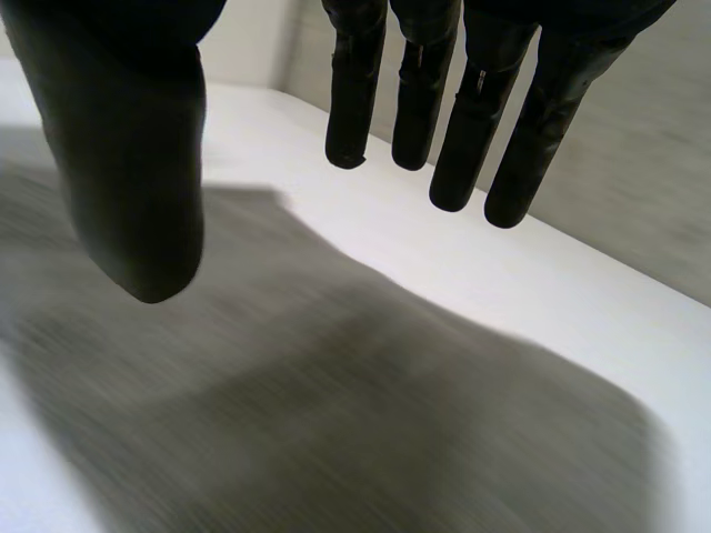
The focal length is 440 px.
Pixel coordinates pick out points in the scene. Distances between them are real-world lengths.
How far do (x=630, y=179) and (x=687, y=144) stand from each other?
0.07 meters

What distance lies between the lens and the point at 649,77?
0.54 meters

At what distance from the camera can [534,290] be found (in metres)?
0.46

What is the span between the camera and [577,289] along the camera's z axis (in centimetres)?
49.4

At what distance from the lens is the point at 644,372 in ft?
1.29

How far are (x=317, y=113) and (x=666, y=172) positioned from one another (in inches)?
22.16

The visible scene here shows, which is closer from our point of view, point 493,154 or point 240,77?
point 493,154

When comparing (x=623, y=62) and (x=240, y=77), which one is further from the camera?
(x=240, y=77)

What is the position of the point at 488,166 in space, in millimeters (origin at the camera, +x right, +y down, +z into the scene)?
(216, -153, 690)

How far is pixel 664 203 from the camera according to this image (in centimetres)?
56.0

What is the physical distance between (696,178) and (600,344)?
29.2 cm

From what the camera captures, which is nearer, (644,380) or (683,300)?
(644,380)

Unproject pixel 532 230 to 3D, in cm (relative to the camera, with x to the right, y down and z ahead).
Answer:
(25.3, -4.5, 61.1)

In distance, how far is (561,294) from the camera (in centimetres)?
47.2

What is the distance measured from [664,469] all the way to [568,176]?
0.43 meters

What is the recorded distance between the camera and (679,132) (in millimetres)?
537

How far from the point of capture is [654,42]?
0.53m

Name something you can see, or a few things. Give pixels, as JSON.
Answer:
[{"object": "towel", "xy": [334, 400]}]
